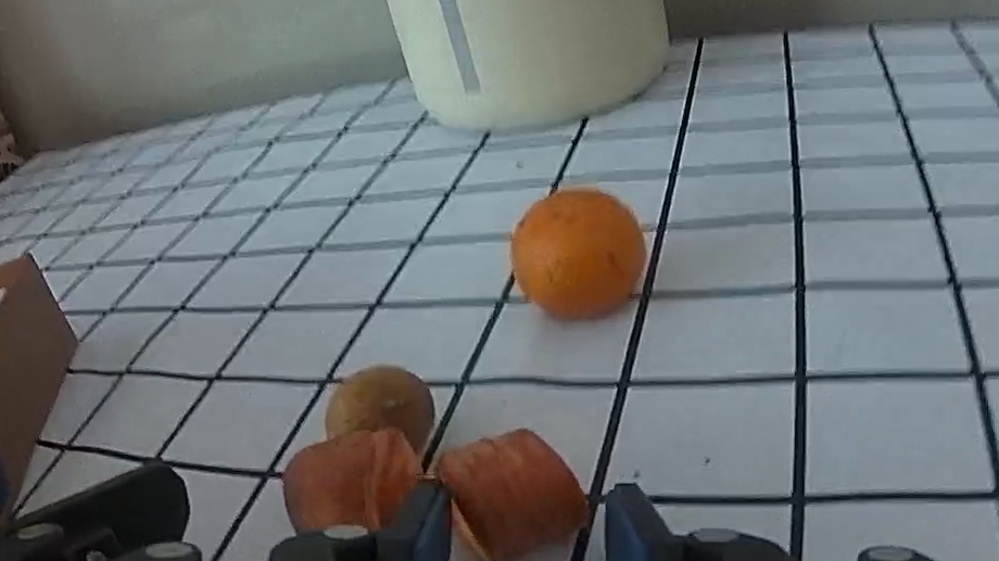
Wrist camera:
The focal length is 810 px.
Comparing how far the orange and the small yellow-brown round fruit located at <384, 397> are from the camera, the nearer is the small yellow-brown round fruit.
